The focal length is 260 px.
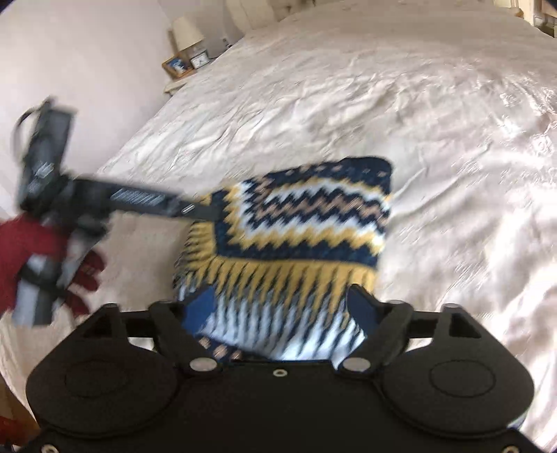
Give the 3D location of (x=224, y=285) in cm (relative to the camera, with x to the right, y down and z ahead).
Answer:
(-5.1, 4.9, 22.2)

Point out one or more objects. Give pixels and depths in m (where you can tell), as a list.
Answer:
- sweater (299,230): 0.228 m
- bedside table (175,85)
- red glove (31,243)

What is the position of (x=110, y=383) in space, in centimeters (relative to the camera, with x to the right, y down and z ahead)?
(-3.9, 3.5, 4.2)

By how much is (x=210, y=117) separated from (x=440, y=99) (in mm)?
504

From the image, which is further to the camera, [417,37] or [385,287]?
[417,37]

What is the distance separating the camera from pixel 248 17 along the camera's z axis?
3.789 ft

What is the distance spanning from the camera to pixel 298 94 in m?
0.498

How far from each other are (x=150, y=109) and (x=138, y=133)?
0.896 meters

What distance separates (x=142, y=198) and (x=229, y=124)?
402mm

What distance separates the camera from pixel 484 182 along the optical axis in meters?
0.230

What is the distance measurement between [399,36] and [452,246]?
0.770 meters

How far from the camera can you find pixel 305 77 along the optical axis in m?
0.546

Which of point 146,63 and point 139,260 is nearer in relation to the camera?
point 139,260

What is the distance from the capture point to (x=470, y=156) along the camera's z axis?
25.7 centimetres

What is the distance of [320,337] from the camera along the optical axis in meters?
0.187

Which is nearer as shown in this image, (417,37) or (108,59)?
(417,37)

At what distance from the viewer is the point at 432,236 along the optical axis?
225 millimetres

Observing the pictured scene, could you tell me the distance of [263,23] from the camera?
1.173 m
